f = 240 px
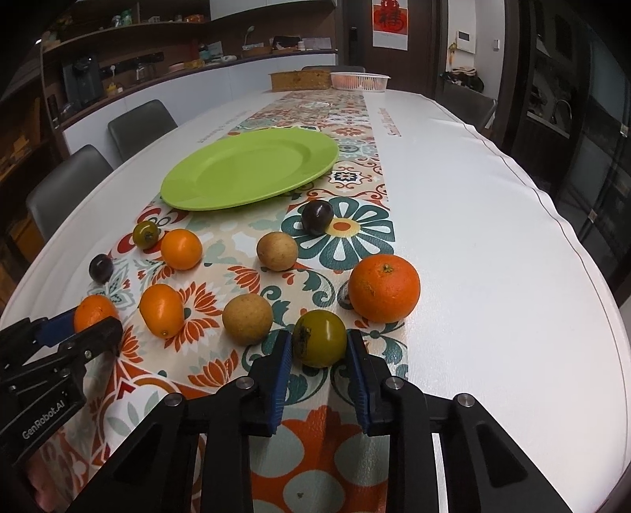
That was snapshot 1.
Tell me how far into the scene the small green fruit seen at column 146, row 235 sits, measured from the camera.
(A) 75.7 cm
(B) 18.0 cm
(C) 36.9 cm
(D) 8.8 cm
(B)

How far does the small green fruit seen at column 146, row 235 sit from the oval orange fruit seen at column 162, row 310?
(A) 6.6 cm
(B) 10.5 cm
(B)

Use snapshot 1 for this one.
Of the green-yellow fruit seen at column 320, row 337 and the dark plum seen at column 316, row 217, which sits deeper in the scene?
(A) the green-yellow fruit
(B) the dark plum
(B)

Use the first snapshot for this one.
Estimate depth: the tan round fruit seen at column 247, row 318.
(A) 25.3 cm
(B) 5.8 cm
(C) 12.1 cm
(C)

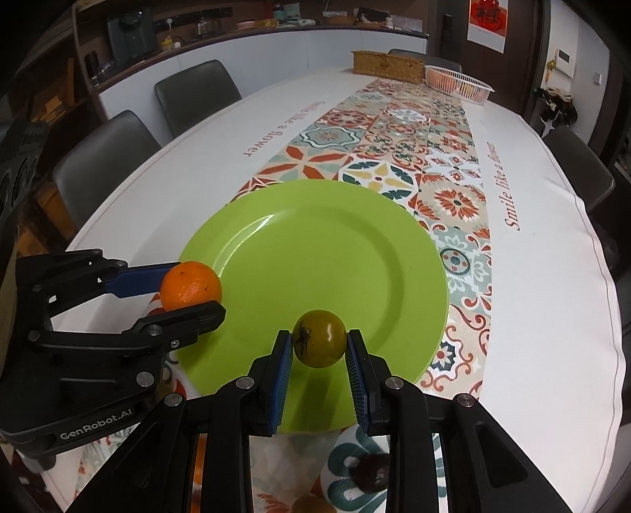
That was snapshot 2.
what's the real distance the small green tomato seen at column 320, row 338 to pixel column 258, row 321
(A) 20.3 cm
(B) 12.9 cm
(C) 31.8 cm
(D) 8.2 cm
(D)

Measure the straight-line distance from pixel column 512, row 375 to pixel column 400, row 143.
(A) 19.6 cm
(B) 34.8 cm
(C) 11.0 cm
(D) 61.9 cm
(B)

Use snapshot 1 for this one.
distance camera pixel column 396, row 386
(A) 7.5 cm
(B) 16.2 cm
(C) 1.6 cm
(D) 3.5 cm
(A)

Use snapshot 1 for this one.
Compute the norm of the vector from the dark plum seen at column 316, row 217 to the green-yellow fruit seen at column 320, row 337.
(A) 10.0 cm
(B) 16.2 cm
(A)

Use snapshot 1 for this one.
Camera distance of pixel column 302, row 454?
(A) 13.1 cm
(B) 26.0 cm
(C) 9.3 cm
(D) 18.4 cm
(C)

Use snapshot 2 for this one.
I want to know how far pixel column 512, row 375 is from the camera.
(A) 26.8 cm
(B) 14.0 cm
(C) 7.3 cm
(B)

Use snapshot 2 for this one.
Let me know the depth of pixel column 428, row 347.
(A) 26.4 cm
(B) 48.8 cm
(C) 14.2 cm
(C)

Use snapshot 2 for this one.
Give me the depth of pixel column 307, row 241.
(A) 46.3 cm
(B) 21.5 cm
(B)

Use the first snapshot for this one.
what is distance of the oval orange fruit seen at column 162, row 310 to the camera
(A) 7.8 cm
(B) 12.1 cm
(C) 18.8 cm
(B)

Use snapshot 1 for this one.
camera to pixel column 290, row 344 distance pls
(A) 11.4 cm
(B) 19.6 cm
(A)

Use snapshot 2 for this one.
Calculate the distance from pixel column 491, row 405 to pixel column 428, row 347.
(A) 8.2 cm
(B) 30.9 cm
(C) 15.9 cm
(A)

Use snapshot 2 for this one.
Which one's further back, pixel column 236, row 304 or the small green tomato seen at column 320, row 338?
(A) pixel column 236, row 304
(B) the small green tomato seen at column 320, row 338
(A)

